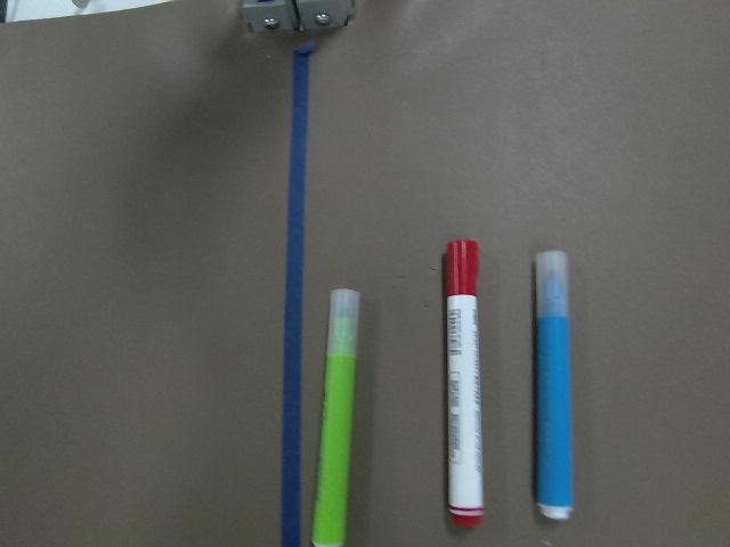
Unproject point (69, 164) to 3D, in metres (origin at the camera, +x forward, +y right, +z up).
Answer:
(0.332, -0.187, 0.068)

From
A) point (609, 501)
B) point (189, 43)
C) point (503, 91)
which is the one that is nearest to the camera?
point (609, 501)

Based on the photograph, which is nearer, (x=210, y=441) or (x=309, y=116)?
(x=210, y=441)

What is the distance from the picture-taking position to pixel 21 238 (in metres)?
0.325

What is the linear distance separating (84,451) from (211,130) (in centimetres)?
20.2

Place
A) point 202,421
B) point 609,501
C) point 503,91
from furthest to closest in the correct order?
1. point 503,91
2. point 202,421
3. point 609,501

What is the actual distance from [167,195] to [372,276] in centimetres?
13.6

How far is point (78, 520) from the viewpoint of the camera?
0.288 m

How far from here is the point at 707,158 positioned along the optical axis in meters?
0.299

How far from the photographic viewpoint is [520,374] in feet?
0.925

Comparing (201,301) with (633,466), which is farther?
(201,301)

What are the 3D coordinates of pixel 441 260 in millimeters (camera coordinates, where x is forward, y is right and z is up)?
(299, 44, 6)

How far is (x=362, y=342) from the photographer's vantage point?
293 mm

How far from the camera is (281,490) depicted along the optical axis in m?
0.282

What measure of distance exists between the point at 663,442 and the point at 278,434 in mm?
202

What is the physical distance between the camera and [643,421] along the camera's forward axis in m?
0.273

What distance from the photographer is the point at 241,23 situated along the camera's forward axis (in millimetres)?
340

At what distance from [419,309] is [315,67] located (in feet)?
0.544

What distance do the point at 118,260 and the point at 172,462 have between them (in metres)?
0.123

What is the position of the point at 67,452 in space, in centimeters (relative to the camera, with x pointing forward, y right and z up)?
(29.6, -16.8, -10.2)

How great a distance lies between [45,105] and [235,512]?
282 mm

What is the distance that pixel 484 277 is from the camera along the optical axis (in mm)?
295

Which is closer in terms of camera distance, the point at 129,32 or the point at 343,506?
the point at 343,506
